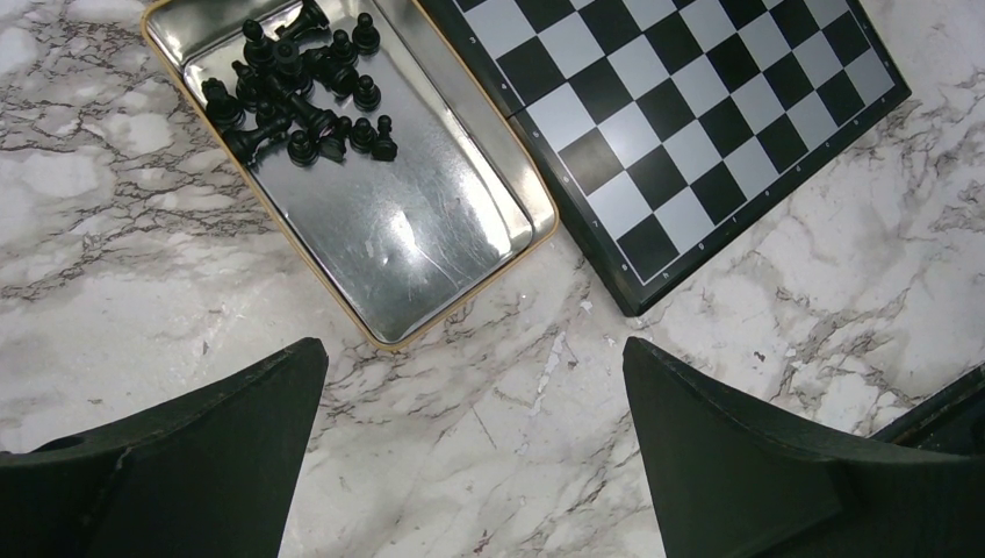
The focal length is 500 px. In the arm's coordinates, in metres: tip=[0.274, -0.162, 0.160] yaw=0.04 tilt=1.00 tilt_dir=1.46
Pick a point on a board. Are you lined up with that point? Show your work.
Board: pixel (682, 104)
Where the gripper would land if it went straight down: (425, 344)
Offset right in the image ≈ 0.159 m
Offset up in the image ≈ 0.152 m
Image right, in the arm's axes = (cos(yaw), sin(yaw)) = (cos(0.04), sin(0.04)) = (0.999, 0.040)
Image up, in the arm's axes = (-sin(yaw), cos(yaw)) = (-0.040, 0.999)
Move = offset right × image right + offset up × image up = 0.159 × (0.999, 0.040) + 0.152 × (-0.040, 0.999) = (0.153, 0.158) m
New position = tip + move = (0.274, -0.162) + (0.153, 0.158) = (0.427, -0.004) m
Distance to move = √(0.153² + 0.158²) = 0.220 m
Lined up (within 0.02 m)? 0.220 ≥ 0.02, so no
